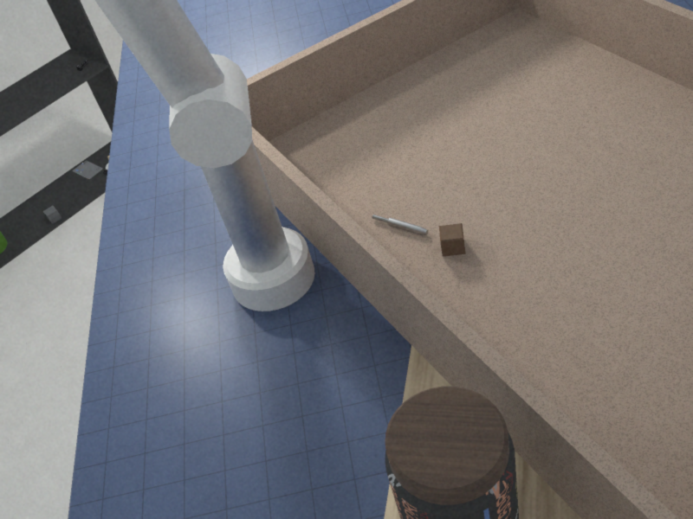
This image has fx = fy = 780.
what's the real distance the point at (503,94) to the jar at (450,458)
Give it in centimetres.
50.8

Which has more distance from the camera: the plug at (402,225) or the point at (676,477)?
plug at (402,225)

Is the block at (452,240) at a shallower depth than the jar at (450,458)? (yes/no)
No

Tell me which of the point at (583,419) and the point at (417,28) sits nearer to the lens.
point at (583,419)

how far away is the point at (623,370) from the camera in this shot
Give it in centimetres.
55.6

